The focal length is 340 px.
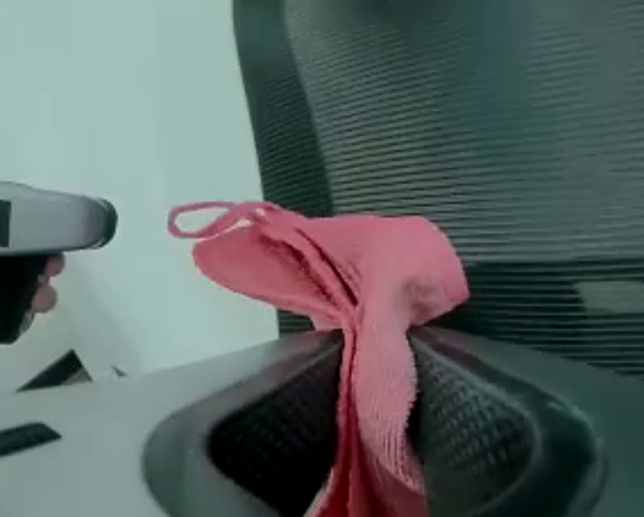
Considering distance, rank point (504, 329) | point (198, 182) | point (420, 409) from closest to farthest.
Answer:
1. point (420, 409)
2. point (504, 329)
3. point (198, 182)

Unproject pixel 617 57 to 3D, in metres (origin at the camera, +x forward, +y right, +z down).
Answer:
(0.108, 0.144, -0.090)

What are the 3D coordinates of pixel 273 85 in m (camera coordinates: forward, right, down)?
(0.251, -0.043, -0.135)

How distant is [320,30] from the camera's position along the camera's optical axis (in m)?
0.222

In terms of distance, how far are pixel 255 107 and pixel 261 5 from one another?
0.091m

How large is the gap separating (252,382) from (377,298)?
3.9 centimetres

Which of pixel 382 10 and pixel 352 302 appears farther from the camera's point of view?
pixel 382 10

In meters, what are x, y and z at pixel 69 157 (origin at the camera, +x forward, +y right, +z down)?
(0.642, -0.539, -0.177)

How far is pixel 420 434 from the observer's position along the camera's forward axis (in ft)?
0.342

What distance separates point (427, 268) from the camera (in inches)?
3.85

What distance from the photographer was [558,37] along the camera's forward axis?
12.4cm

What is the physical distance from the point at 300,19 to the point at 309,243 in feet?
0.715

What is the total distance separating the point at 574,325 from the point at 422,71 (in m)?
0.170

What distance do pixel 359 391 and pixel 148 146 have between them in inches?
20.25

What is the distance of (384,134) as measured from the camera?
0.692 feet

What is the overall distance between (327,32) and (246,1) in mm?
90

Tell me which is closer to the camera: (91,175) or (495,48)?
(495,48)

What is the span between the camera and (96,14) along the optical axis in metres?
0.434

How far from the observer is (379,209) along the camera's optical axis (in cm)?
22.4

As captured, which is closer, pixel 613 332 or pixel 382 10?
pixel 613 332

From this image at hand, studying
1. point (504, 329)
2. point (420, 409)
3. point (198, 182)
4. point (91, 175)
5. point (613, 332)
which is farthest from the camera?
point (91, 175)

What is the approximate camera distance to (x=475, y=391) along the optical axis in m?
0.074

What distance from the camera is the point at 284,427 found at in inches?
3.34
